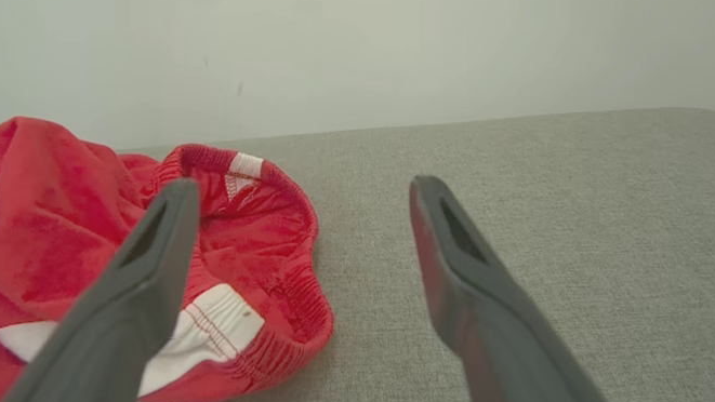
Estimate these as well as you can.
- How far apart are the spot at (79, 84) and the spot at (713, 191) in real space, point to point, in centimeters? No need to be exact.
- About 64 cm
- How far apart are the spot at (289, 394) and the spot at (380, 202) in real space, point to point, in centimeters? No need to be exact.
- About 15 cm
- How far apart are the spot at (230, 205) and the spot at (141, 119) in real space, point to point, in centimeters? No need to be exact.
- About 38 cm
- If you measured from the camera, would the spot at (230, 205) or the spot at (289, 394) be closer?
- The spot at (289, 394)
